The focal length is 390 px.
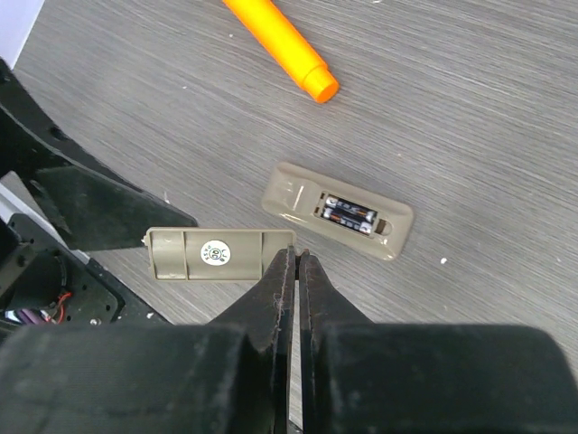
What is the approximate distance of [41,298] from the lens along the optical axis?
0.417m

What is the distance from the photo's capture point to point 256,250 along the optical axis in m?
0.150

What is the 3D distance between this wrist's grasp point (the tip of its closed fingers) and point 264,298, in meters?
0.053

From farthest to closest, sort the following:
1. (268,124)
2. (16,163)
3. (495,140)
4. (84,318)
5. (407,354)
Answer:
(84,318), (268,124), (495,140), (16,163), (407,354)

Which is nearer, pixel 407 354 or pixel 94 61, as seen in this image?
pixel 407 354

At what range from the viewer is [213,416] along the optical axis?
31mm

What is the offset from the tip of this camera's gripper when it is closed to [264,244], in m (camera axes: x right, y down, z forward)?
(-0.012, -0.007, 0.000)

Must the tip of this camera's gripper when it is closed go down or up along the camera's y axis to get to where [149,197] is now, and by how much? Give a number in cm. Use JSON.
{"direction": "up", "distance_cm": 2.7}

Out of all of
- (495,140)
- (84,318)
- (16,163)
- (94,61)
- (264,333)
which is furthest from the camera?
(94,61)

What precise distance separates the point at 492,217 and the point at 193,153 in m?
0.289

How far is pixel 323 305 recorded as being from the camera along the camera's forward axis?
9.2 cm

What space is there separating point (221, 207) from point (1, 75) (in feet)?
0.750

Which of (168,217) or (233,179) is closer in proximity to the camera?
(168,217)

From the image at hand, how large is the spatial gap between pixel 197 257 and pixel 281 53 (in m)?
0.262

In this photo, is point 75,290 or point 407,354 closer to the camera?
point 407,354

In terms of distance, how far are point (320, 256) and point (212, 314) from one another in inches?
4.84

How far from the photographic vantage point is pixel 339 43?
0.363 meters

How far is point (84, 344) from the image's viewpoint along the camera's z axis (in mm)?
34

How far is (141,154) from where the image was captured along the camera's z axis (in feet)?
1.426

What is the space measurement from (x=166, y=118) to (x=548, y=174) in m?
0.366

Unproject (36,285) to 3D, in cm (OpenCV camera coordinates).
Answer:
(-25.8, 7.0, 40.7)

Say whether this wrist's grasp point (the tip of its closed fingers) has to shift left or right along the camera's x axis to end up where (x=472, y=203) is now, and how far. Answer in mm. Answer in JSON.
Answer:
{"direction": "right", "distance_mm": 145}

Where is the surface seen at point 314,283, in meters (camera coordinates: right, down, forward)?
(0.007, 0.018, 0.108)

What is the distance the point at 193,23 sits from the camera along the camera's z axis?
0.426 meters

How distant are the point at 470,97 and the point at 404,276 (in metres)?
0.158

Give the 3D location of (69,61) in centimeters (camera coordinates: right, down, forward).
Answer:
(-27.1, -19.2, 49.0)

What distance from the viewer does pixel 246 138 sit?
0.389 meters
